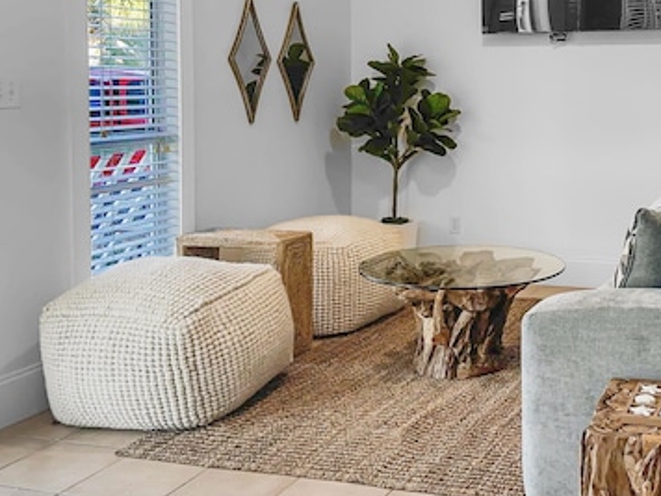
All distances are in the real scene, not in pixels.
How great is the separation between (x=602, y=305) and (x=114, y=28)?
102 inches

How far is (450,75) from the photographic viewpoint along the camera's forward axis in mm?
6650

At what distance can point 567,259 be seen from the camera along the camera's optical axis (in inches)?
256

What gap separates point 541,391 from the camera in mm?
2992

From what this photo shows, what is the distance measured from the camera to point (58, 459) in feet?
12.3

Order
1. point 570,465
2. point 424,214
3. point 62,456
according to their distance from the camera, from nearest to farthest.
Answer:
point 570,465 → point 62,456 → point 424,214

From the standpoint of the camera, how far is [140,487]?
3472mm

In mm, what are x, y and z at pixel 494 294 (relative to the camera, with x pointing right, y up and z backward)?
(638, -180, -4461)

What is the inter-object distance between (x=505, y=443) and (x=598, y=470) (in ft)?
4.47

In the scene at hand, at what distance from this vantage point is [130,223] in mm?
4849

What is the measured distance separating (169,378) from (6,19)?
1.38 meters

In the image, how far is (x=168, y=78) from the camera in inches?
200

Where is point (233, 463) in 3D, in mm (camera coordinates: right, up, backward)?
(-301, -669, -3652)

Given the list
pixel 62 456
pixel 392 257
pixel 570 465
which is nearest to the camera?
pixel 570 465

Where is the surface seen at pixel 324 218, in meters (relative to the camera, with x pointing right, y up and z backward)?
(-0.03, 0.15, -5.83)

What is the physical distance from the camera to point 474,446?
3.75 m

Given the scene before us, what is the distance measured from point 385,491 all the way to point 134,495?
724mm

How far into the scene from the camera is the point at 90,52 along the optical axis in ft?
14.8

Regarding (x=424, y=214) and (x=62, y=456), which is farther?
(x=424, y=214)

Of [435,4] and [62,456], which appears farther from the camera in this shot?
[435,4]

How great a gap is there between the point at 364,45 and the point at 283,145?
1.08m

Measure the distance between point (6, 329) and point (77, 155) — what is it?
71 centimetres

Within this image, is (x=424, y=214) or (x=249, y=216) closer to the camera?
(x=249, y=216)
